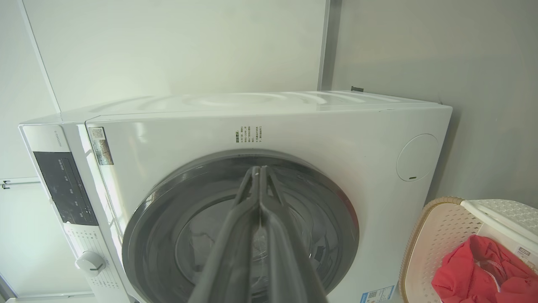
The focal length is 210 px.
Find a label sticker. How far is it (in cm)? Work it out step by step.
Position in the image: (249, 133)
Edges: (235, 134), (262, 134)
Span in pixels = 262 - 235 = 27 px
Real span ≈ 5.1 cm
Depth = focal length · real span / span in pixels = 210 · 5.1 / 27 = 39.7 cm
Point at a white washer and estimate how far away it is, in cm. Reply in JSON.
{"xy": [365, 138], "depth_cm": 43.4}
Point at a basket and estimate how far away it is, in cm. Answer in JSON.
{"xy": [456, 218], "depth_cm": 38.7}
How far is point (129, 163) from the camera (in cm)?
39.3
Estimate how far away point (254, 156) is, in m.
0.37
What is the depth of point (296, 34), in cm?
90.7
